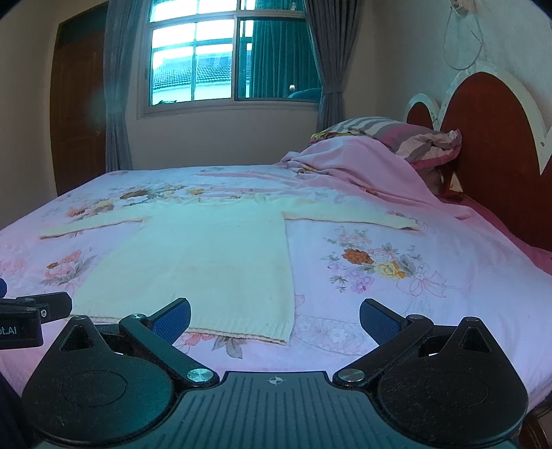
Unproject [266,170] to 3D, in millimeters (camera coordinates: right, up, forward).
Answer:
(-50, 334, 1240)

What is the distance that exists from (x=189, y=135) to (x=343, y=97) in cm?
133.5

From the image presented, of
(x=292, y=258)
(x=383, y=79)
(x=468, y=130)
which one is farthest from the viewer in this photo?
(x=383, y=79)

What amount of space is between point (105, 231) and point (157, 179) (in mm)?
631

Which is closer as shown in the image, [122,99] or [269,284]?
[269,284]

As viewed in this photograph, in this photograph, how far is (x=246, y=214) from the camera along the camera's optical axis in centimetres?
65.9

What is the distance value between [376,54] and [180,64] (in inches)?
68.21

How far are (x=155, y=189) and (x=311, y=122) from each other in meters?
1.507

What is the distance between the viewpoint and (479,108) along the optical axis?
0.687 m

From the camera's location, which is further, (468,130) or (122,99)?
(122,99)

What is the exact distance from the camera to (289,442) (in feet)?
0.120

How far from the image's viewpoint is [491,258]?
47.3cm

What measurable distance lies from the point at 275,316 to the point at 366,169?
0.735 meters

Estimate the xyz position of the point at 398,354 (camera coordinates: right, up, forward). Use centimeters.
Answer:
(3.6, -3.4, 6.4)

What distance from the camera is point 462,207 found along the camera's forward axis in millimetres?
700

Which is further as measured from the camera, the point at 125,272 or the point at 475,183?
the point at 475,183

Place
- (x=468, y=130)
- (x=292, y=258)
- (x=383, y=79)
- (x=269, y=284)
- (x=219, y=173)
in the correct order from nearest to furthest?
(x=269, y=284) < (x=292, y=258) < (x=468, y=130) < (x=219, y=173) < (x=383, y=79)

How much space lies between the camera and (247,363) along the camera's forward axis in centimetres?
25.6

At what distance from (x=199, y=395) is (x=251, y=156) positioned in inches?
84.42

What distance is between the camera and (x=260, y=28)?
1750 mm

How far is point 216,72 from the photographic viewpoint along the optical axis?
187.8 centimetres

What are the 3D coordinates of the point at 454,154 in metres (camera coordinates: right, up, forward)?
(0.758, 0.356, 0.863)

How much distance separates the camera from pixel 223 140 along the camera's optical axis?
1999mm
